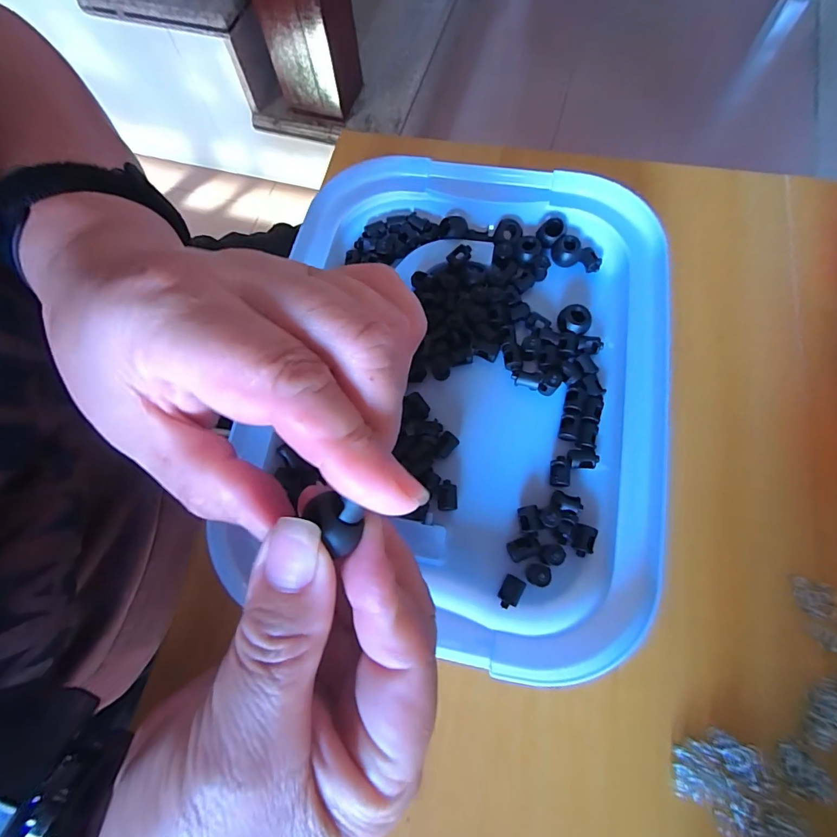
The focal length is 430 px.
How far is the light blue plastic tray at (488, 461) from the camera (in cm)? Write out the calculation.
Opposite edges: (498, 166), (498, 680)
True size ≈ 27.2 cm
Apparent size = 680 - 166 = 514 px
Distance = focal length × true size / apparent size = 430 × 27.2 / 514 = 22.8 cm
